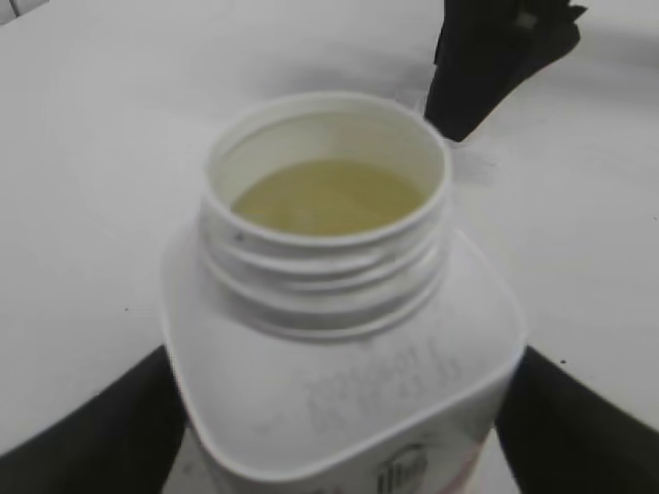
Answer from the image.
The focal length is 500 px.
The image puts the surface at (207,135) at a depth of 23.4 cm.
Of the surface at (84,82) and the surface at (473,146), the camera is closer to the surface at (473,146).
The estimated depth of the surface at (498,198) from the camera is 20.1 cm.
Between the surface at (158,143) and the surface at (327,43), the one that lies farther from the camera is the surface at (327,43).
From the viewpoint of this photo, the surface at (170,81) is 26.3 cm away.
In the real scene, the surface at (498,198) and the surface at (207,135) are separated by 13.1 cm, point to point.
